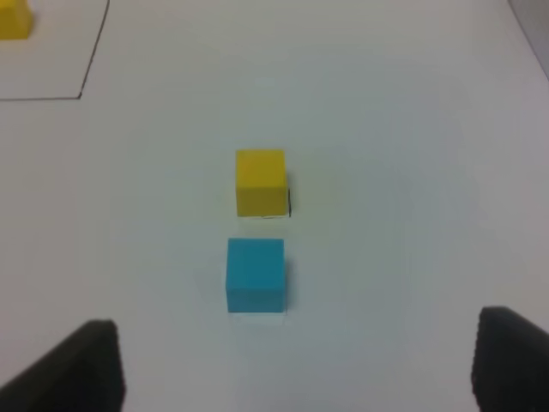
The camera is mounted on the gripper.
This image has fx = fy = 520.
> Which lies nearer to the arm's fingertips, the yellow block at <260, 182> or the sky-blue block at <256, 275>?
sky-blue block
